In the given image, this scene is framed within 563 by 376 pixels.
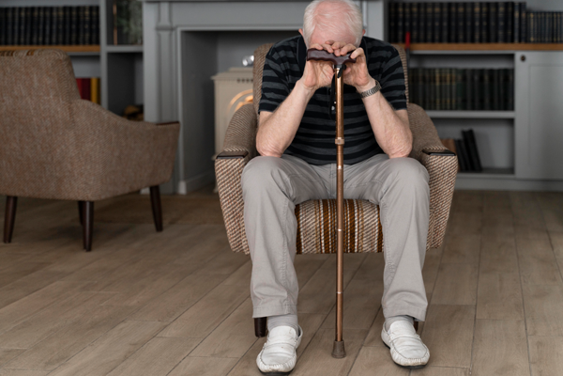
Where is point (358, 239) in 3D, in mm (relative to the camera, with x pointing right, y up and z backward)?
(186, -123, -1557)

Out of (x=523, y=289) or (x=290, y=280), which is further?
(x=523, y=289)

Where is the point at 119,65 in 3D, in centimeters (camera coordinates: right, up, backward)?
(-107, 81, -430)

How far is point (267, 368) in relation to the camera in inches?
54.3

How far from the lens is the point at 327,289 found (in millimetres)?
2020

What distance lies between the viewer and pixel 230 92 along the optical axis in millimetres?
3869

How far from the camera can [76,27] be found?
4344 mm

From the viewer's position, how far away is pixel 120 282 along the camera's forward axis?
2.12 m

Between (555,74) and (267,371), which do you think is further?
(555,74)

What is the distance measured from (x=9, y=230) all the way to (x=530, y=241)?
214 centimetres

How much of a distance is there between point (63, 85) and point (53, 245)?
673mm

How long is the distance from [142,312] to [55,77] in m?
1.01

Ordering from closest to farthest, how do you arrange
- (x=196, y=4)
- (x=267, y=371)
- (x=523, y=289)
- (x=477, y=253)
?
(x=267, y=371) < (x=523, y=289) < (x=477, y=253) < (x=196, y=4)

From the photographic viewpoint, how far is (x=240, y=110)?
202 centimetres

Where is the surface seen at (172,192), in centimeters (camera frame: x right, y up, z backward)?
(-66, -3, -393)

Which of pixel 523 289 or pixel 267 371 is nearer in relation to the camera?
pixel 267 371

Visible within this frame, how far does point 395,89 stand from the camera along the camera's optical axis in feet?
5.61

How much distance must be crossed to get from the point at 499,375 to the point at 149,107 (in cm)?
292

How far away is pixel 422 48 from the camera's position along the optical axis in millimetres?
3971

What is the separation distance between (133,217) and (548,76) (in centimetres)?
255

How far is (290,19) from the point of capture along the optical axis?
3668mm

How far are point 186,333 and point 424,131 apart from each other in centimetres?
87

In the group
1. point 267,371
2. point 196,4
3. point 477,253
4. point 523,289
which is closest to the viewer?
point 267,371
